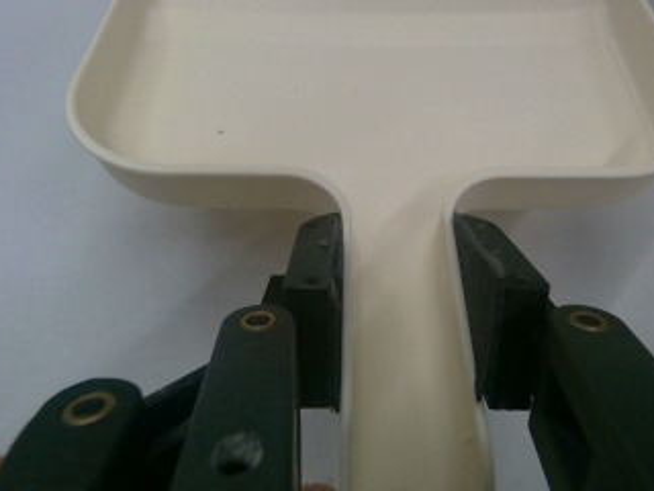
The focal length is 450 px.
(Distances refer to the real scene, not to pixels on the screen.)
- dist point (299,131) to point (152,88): 49 mm
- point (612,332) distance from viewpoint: 64 mm
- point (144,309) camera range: 143 mm
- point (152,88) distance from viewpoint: 137 mm
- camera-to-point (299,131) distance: 126 mm
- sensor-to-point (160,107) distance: 132 mm
